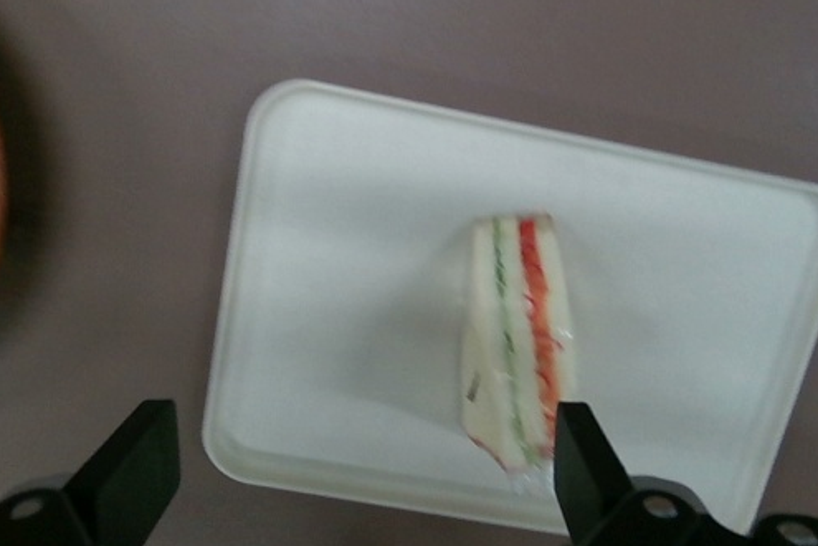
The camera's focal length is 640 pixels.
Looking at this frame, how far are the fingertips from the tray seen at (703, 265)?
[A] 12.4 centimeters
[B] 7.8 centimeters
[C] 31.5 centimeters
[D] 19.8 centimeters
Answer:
[C] 31.5 centimeters
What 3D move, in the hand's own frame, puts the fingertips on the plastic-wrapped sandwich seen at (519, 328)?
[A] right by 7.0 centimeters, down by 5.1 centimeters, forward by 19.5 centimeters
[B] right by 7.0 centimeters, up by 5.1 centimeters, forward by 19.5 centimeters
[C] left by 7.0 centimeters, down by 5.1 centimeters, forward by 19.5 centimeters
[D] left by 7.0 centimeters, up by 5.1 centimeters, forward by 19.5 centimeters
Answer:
[A] right by 7.0 centimeters, down by 5.1 centimeters, forward by 19.5 centimeters
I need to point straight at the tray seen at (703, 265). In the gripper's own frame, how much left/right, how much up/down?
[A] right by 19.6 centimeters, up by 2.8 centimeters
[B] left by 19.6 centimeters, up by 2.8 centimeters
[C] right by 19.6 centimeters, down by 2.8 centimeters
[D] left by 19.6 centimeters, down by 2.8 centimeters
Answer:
[C] right by 19.6 centimeters, down by 2.8 centimeters
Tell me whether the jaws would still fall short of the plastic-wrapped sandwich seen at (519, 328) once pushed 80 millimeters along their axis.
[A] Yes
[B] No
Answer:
[A] Yes
